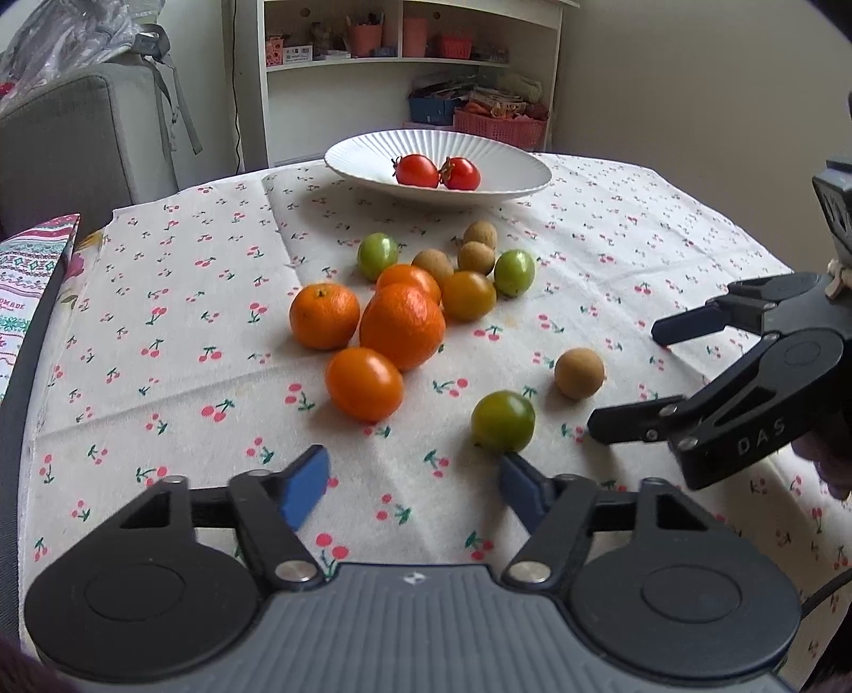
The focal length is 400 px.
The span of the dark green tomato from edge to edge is 1.1 inches.
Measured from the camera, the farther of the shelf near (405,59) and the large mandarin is the shelf.
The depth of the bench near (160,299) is 9.4 inches.
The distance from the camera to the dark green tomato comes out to 6.1 inches.
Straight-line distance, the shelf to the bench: 46.7 inches.
